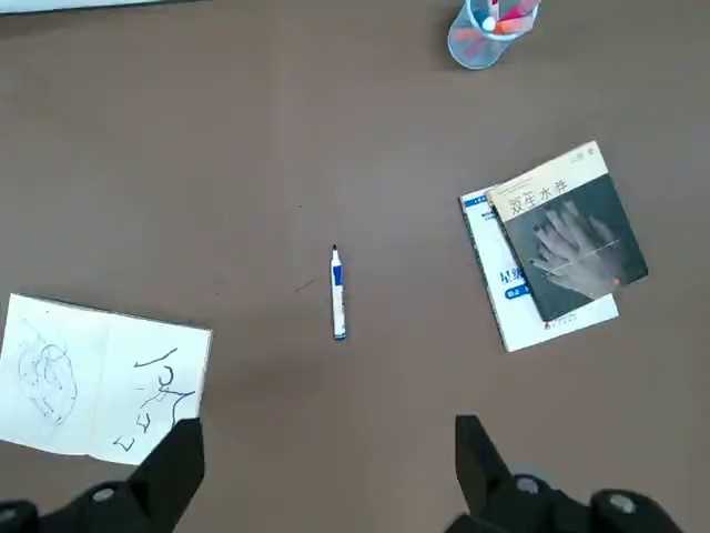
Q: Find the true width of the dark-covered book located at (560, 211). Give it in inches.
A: 6.4
